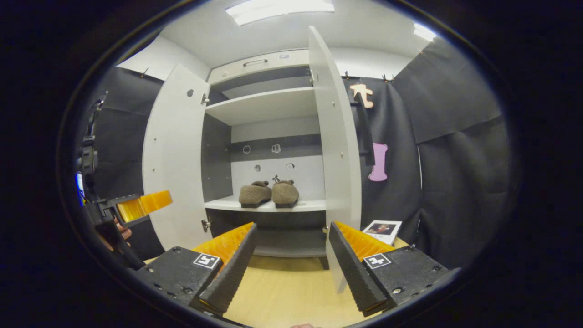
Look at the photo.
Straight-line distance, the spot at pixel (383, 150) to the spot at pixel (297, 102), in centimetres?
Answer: around 71.1 centimetres
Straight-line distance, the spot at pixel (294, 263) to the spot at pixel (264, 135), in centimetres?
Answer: around 70.8 centimetres
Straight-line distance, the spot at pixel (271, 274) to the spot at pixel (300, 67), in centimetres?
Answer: around 95.4 centimetres
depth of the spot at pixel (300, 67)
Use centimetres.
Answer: around 48.3 centimetres
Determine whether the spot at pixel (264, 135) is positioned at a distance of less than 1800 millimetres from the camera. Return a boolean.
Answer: true
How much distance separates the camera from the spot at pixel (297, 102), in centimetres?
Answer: around 56.0 centimetres
